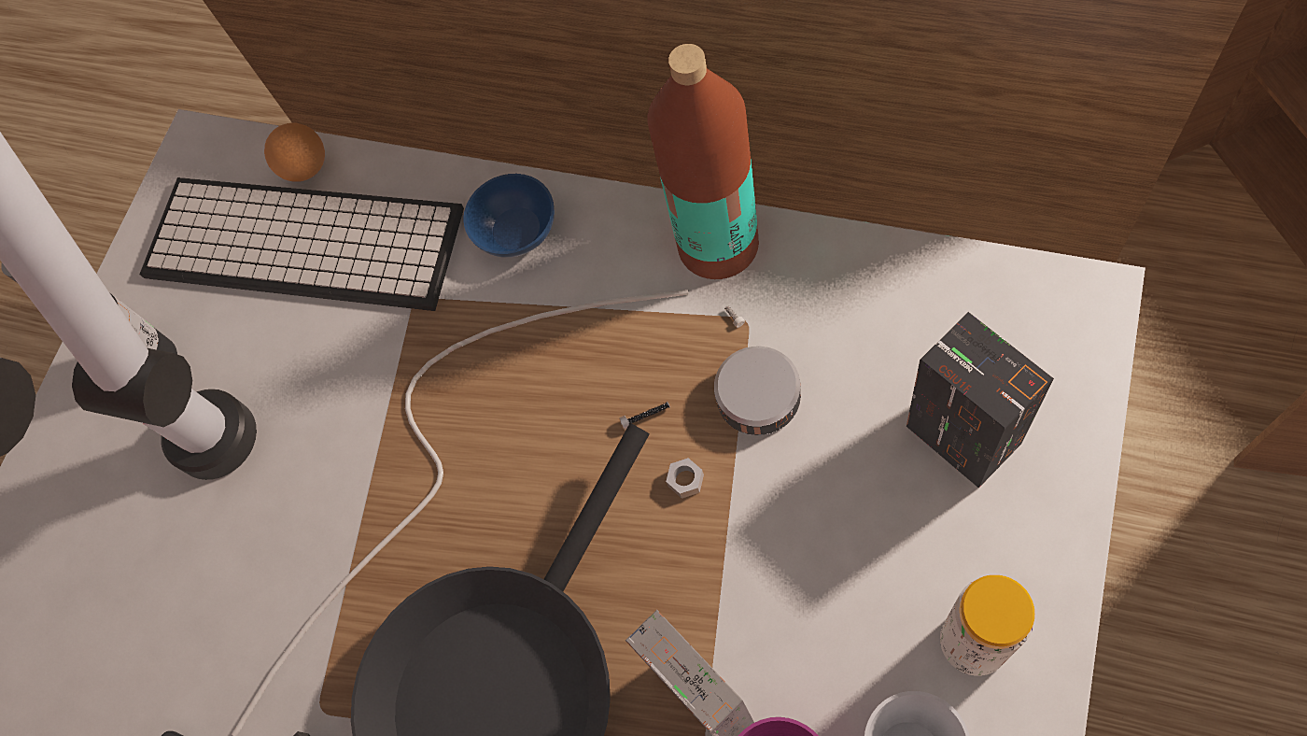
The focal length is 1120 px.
Now find how far the box located at (976, 399) is from the bowl located at (509, 215).
around 574 mm

Now find how far the can located at (757, 390) is from the keyboard located at (304, 243).
around 545 mm

Now find how far point (386, 583) is from point (967, 328).
around 606 mm

Now find how far point (416, 708) is from point (767, 497).
around 388 mm

Now find how far point (268, 47) is from point (620, 574).
around 870 mm

